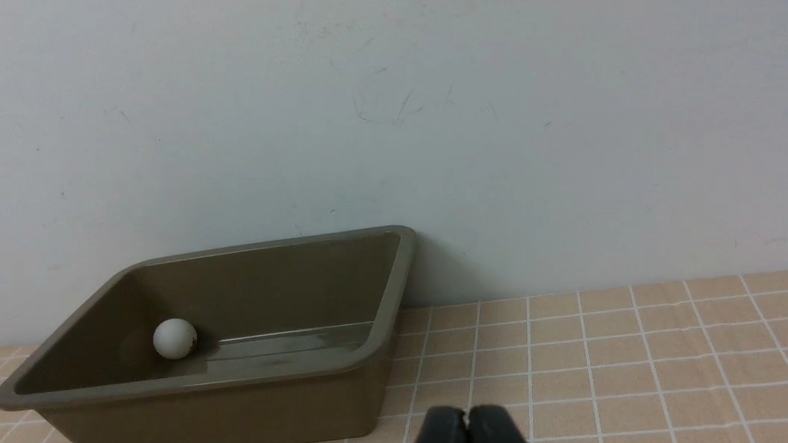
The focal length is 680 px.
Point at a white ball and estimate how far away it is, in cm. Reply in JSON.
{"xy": [176, 334], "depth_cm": 65.7}
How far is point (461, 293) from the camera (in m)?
0.68
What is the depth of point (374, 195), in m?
0.63
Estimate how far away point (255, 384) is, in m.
0.47
